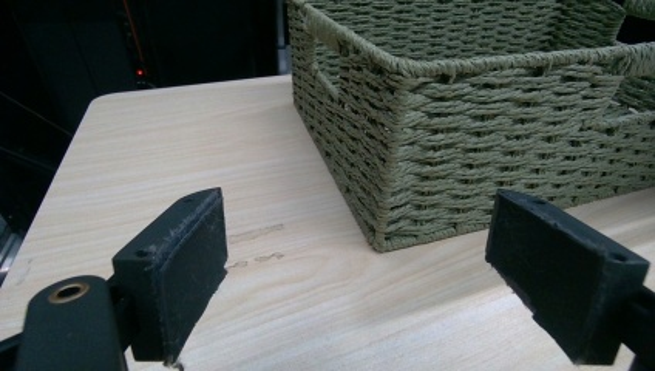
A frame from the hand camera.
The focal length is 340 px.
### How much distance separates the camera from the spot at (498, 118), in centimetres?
19.3

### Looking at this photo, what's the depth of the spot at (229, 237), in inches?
9.4

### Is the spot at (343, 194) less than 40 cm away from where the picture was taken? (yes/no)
yes

